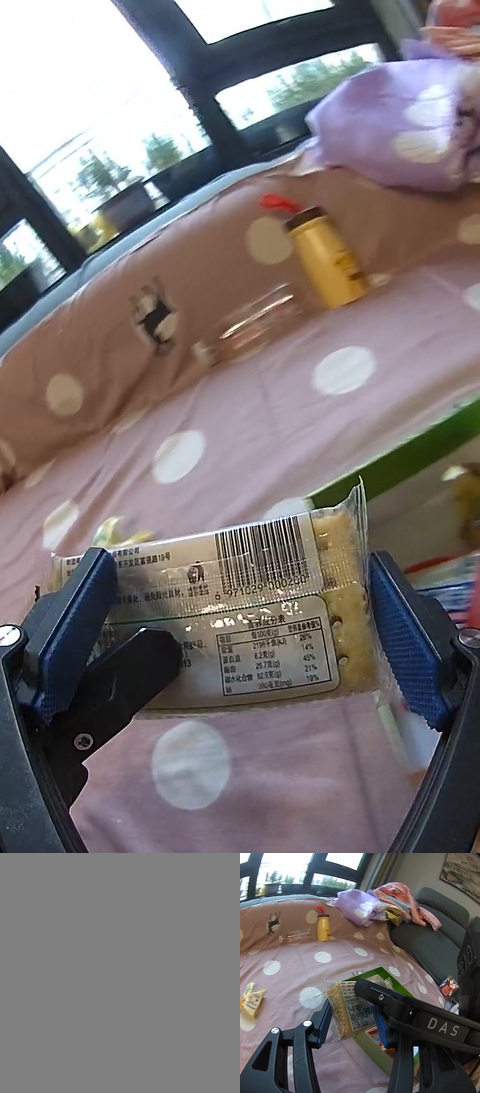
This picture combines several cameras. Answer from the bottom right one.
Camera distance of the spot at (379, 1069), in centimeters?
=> about 19.2 centimeters
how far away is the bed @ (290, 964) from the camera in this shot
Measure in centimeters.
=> about 34.1 centimeters
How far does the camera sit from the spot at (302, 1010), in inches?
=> about 9.8 inches
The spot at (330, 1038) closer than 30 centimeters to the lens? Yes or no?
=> yes
